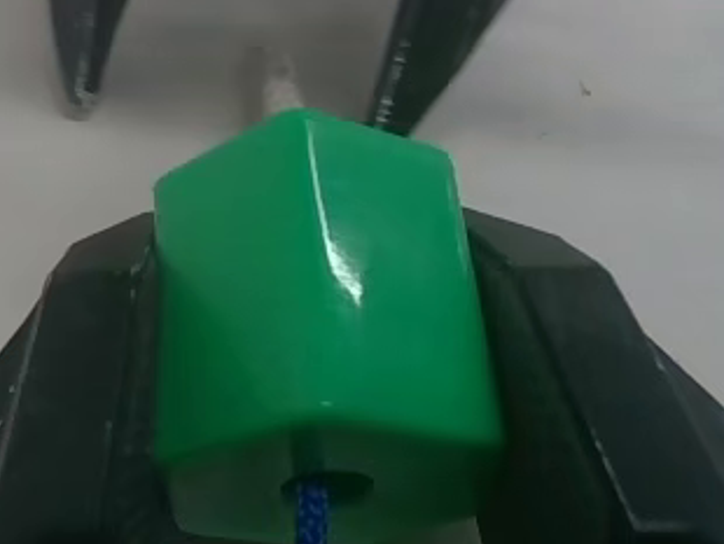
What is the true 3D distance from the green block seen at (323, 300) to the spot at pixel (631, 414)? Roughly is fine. The green block seen at (323, 300) and the spot at pixel (631, 414) are 1 inch apart.
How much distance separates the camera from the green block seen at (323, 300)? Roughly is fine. The camera's distance to the green block seen at (323, 300) comes out to 3 inches.
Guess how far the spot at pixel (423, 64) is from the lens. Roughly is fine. Seen from the camera, the spot at pixel (423, 64) lies at a depth of 4 inches.
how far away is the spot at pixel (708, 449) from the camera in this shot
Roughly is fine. Seen from the camera, the spot at pixel (708, 449) lies at a depth of 3 inches.
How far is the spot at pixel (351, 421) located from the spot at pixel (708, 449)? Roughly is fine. Measured in 3D, the distance from the spot at pixel (351, 421) to the spot at pixel (708, 449) is 1 inch.
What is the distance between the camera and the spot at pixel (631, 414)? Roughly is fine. Seen from the camera, the spot at pixel (631, 414) lies at a depth of 3 inches.
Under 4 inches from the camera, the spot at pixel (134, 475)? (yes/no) Yes.
